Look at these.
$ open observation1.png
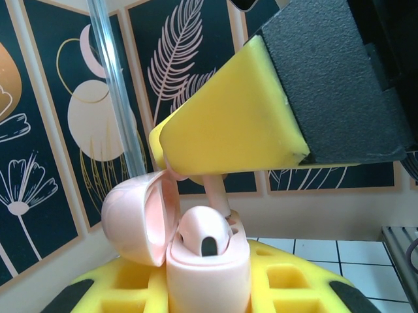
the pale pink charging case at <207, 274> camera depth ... 5.4cm
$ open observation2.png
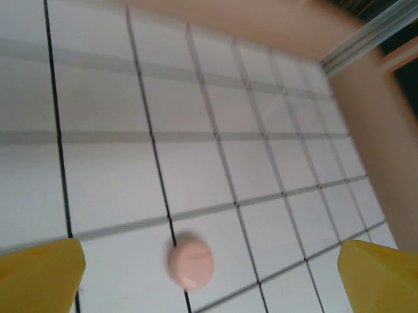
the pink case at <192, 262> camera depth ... 27.1cm
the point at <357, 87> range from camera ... 65.1cm
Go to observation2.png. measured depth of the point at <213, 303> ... 27.9cm
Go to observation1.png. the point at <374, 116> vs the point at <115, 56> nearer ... The point at <374, 116>
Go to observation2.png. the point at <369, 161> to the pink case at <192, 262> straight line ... 56.0cm
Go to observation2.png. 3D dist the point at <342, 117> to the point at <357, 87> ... 10.8cm
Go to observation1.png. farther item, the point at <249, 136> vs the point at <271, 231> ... The point at <271, 231>
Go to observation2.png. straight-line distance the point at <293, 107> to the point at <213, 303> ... 38.6cm
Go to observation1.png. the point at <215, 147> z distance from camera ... 7.0cm
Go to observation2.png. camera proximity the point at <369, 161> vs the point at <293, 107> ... The point at <293, 107>
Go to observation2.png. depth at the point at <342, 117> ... 61.5cm
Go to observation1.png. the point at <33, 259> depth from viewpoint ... 58.0cm
